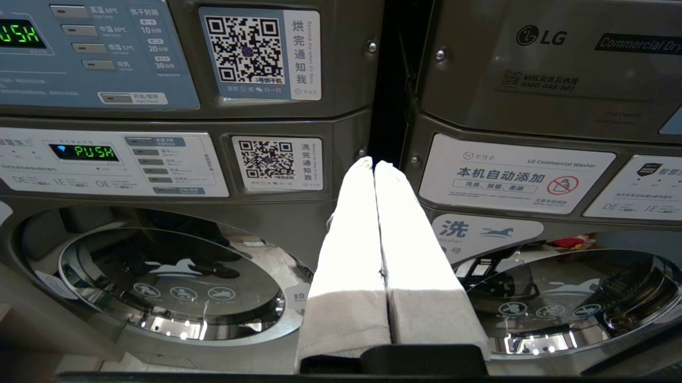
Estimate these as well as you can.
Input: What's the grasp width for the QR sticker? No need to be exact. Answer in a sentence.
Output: It measures about 10 centimeters.
